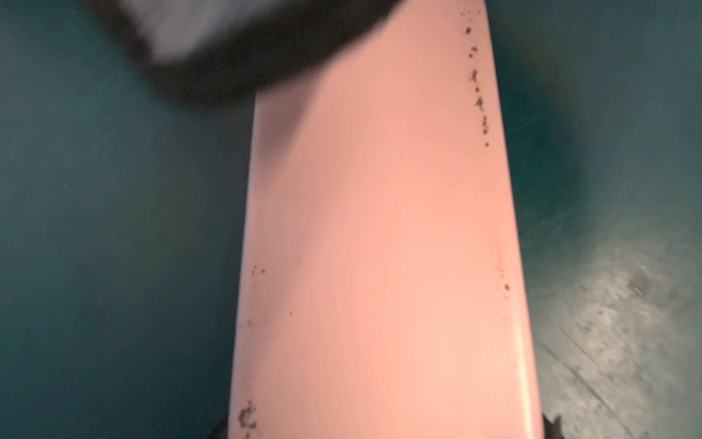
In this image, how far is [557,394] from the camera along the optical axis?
0.101 meters

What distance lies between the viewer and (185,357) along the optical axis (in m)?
0.124

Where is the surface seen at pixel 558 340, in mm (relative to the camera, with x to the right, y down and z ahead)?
(62, 33, 104)

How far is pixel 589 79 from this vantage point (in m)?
0.115

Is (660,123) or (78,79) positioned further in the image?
(78,79)

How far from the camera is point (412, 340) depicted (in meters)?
0.084

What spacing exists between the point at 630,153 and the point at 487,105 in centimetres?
5.7

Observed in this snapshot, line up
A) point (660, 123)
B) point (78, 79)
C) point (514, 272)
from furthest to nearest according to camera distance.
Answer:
point (78, 79) > point (660, 123) > point (514, 272)

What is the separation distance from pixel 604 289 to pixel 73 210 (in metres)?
0.185

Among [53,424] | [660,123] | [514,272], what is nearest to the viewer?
[514,272]

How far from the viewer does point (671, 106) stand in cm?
10.9

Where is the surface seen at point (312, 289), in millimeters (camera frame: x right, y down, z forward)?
(-9, 15, 90)

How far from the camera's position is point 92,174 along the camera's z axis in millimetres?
146

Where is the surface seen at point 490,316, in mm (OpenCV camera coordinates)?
(33, 21, 83)

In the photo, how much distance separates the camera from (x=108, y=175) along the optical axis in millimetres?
144

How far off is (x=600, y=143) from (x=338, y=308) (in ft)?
0.326

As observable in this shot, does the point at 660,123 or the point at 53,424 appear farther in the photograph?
the point at 53,424

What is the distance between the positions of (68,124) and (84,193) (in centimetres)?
3.0

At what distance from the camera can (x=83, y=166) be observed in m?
0.147

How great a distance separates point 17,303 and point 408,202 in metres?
0.142

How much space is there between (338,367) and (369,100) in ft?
0.214

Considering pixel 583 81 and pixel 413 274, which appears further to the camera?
pixel 583 81

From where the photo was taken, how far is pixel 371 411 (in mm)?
82
